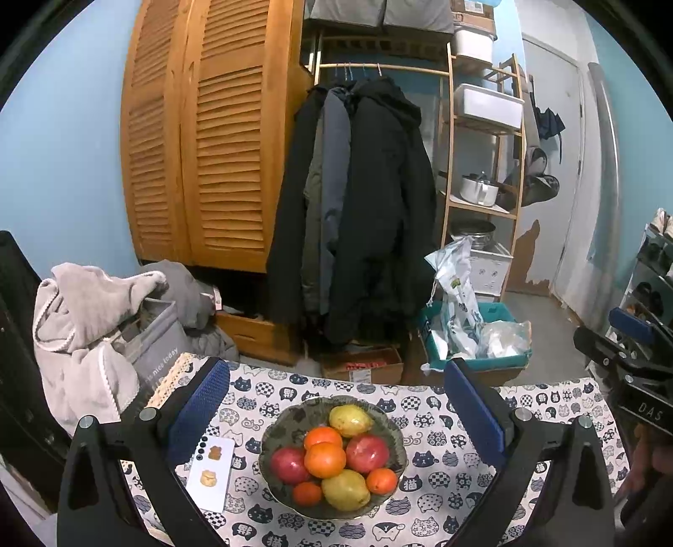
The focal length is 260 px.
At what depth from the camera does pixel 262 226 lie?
0.758 m

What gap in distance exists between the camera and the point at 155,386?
0.456 m

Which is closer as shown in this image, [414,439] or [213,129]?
[414,439]

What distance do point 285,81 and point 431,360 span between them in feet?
2.843

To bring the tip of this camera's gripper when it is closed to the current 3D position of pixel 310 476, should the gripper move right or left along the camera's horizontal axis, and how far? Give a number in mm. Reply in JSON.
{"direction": "left", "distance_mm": 38}

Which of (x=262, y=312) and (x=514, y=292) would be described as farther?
(x=514, y=292)

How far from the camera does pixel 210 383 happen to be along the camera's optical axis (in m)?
0.090

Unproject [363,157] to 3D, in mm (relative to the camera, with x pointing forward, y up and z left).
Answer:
(580, 310, -70)

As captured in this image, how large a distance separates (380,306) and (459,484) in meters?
0.558

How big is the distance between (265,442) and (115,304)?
1.592 feet

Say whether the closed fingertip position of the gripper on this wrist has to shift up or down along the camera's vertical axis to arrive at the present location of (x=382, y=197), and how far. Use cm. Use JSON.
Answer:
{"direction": "up", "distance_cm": 24.8}

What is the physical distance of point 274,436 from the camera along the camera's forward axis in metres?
0.410

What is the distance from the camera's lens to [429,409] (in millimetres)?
446

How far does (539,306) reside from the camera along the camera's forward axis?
1.473 m

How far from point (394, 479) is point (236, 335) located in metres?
0.858

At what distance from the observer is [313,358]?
1.064m

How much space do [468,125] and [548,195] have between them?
41.6 cm

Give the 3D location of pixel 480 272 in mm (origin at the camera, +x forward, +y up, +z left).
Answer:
(823, 42, -522)

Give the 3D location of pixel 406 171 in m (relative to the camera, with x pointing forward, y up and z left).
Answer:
(0.627, 0.300, -0.192)

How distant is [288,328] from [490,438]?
900 mm

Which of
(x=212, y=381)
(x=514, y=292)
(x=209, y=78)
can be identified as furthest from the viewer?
(x=514, y=292)

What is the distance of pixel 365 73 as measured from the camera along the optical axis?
2.192ft

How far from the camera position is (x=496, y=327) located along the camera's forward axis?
0.658 m

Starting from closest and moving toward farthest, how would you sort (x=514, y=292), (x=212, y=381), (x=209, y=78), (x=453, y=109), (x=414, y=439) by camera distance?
(x=212, y=381), (x=414, y=439), (x=209, y=78), (x=453, y=109), (x=514, y=292)

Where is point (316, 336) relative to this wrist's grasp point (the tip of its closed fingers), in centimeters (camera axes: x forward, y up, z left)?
(89.4, -17.6, 7.1)

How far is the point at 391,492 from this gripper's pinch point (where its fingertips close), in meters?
0.322

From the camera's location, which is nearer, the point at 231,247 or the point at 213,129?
the point at 213,129
